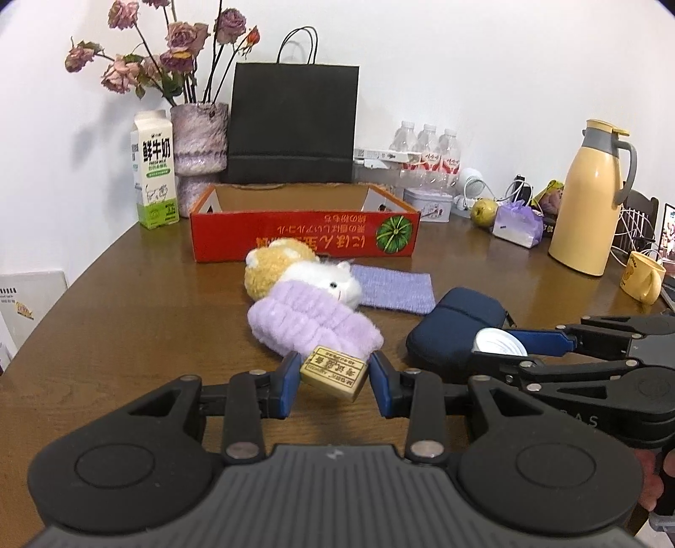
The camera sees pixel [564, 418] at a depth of 5.9 centimeters.
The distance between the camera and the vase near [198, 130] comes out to 50.8 centimeters.
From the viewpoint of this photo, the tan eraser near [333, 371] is 14.9 centimeters away.
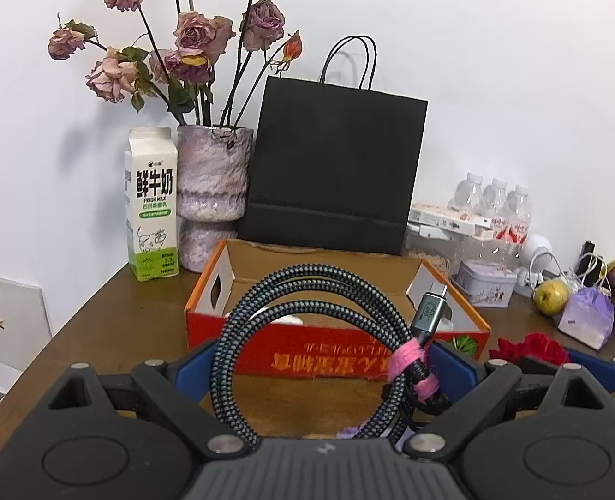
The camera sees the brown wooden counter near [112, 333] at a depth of 36.0 centimeters.
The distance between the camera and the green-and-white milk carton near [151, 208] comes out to 46.9 centimeters.
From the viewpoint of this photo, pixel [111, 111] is 56.2 centimeters away.
